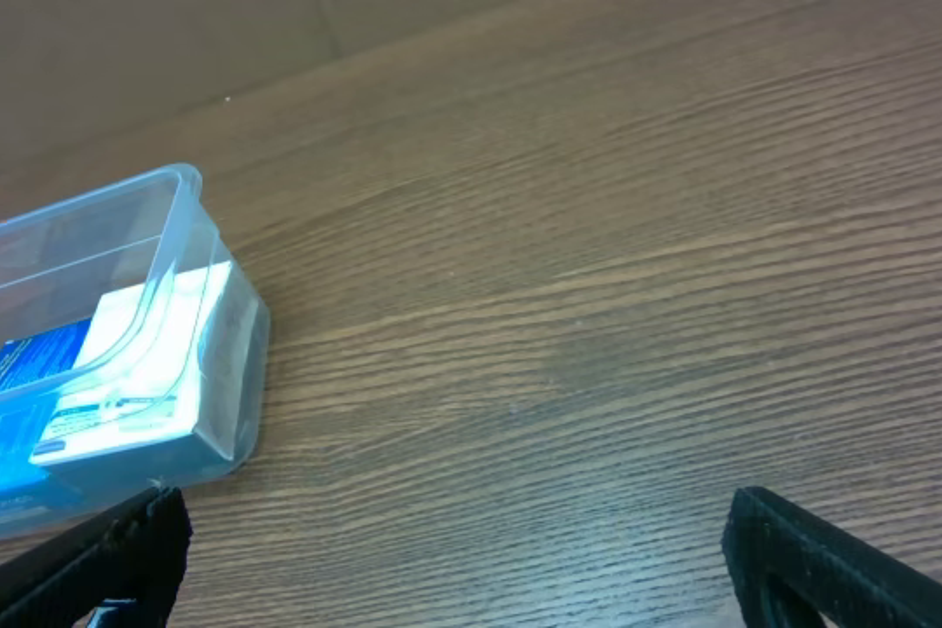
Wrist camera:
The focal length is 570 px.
- left/right distance from the fingertips to the container at 21,442
- left by 21 centimetres
- How far in front of the tool tip does the container at 21,442 sit along the gripper's axis, ignoring sideways offset?
- approx. 15 centimetres
